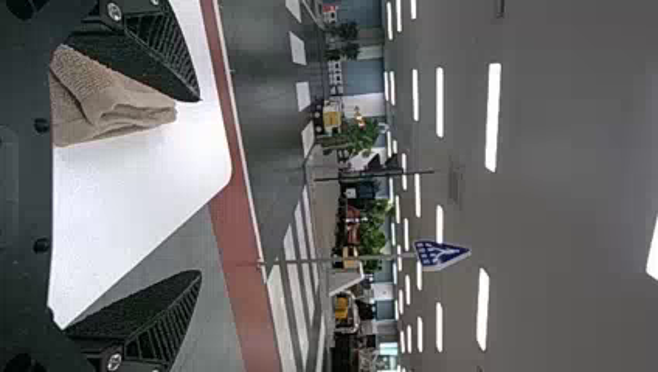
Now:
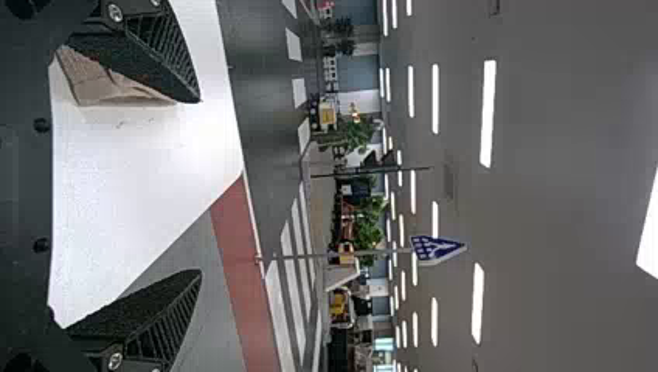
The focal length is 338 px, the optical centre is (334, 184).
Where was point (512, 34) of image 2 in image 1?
[517, 36]
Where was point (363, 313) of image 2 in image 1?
[368, 318]
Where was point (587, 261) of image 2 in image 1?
[594, 267]
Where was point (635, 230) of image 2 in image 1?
[644, 235]
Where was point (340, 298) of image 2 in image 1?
[344, 302]
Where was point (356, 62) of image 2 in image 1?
[361, 66]
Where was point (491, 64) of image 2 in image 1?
[495, 67]
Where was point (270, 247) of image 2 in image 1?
[273, 251]
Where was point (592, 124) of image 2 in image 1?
[598, 127]
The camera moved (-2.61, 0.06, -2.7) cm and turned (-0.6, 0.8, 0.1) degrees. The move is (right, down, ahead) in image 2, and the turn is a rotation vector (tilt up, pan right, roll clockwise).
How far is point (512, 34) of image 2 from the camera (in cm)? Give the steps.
In image 1: (517, 36)
Lens distortion: small
With the camera's turn undone = (517, 36) rotated by (0.6, -0.8, -0.1) degrees = (512, 33)
Shift in y = 33 - 34 = -1 px, too small to triangulate
Depth ≈ 331.7 cm
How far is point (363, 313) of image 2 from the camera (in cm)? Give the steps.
In image 1: (368, 318)
Lens distortion: small
With the camera's turn undone = (368, 318) rotated by (0.6, -0.8, -0.1) degrees = (363, 314)
Shift in y = 314 - 313 = 1 px, too small to triangulate
Depth ≈ 1122.4 cm
